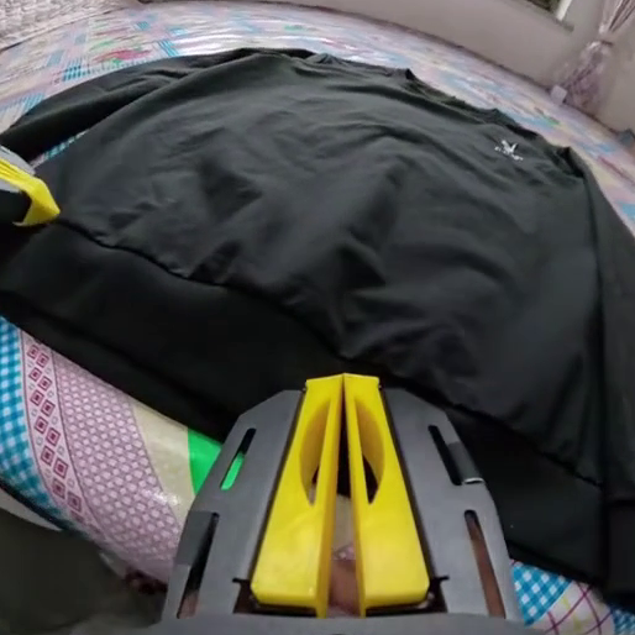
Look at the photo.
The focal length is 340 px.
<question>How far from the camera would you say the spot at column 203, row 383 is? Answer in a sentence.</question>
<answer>Measured from the camera, the spot at column 203, row 383 is 240 millimetres away.</answer>
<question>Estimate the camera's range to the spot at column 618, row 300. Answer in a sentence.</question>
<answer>The spot at column 618, row 300 is at a depth of 337 millimetres.</answer>
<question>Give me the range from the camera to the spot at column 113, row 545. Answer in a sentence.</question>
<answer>The spot at column 113, row 545 has a depth from the camera of 181 millimetres.</answer>
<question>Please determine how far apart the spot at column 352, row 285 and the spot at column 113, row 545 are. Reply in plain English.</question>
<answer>Straight-line distance, the spot at column 352, row 285 to the spot at column 113, row 545: 272 millimetres.</answer>
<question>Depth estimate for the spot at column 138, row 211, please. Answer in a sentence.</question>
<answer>In camera coordinates, the spot at column 138, row 211 has a depth of 320 millimetres.</answer>
